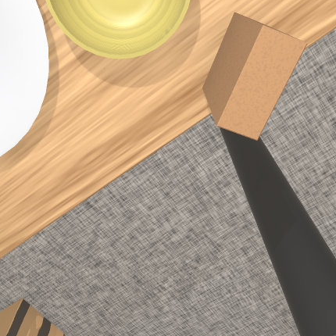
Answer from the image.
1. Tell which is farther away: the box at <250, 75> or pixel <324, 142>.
Pixel <324, 142>.
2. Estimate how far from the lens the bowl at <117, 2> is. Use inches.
12.1 inches.
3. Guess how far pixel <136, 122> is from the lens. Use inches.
13.9 inches.
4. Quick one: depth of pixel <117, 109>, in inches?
13.7 inches.
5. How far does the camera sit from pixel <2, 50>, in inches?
12.5 inches.
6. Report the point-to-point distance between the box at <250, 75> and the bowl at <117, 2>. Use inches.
5.3 inches.
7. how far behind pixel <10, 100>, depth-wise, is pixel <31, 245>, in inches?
40.7 inches.
